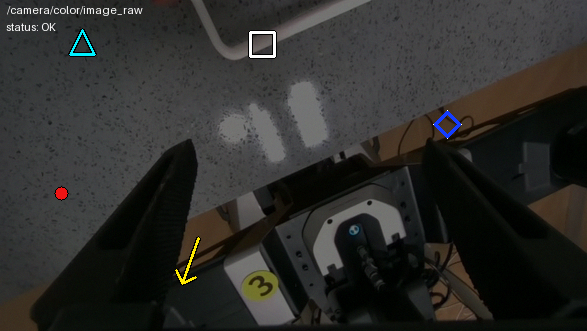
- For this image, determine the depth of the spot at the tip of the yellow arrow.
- Approx. 37.7 cm
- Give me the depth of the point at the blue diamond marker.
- Approx. 130.7 cm
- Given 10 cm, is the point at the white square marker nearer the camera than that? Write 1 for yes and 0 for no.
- 0
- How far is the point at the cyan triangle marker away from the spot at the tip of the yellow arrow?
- Approx. 28.9 cm
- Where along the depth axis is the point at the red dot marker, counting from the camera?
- Approx. 27.4 cm
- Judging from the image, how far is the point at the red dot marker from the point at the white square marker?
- Approx. 23.0 cm
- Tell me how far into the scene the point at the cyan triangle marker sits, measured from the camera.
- Approx. 23.2 cm
